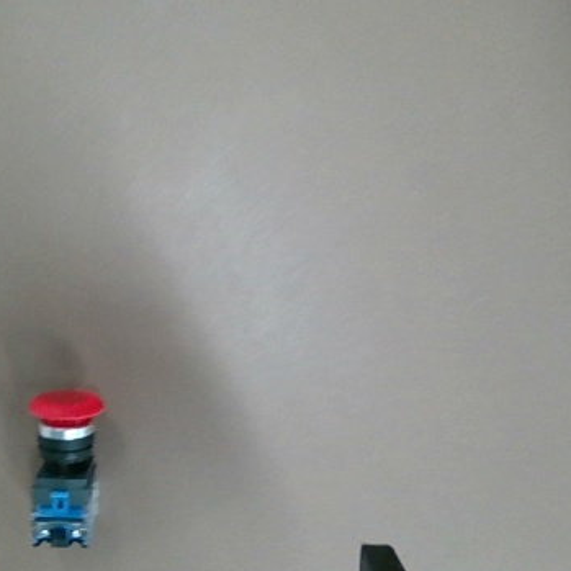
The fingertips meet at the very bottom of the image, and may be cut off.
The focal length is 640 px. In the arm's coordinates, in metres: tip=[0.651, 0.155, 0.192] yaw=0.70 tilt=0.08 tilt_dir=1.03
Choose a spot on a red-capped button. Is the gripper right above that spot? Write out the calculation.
Red-capped button: pixel (59, 408)
Spot straight below the gripper: (173, 405)
Offset right in the picture ≈ -0.057 m
Offset up in the picture ≈ 0.007 m
Picture right, in the arm's axes = (cos(yaw), sin(yaw)) = (cos(0.70), sin(0.70)) = (0.765, 0.644)
Picture up, in the arm's axes = (-sin(yaw), cos(yaw)) = (-0.644, 0.765)
Move = offset right × picture right + offset up × picture up = -0.057 × (0.765, 0.644) + 0.007 × (-0.644, 0.765) = (-0.048, -0.031) m
Target = tip + move = (0.651, 0.155) + (-0.048, -0.031) = (0.603, 0.124) m
Length of the move = √((-0.048)² + (-0.031)²) = 0.057 m
Lined up (within 0.02 m)? 0.057 ≥ 0.02, so no
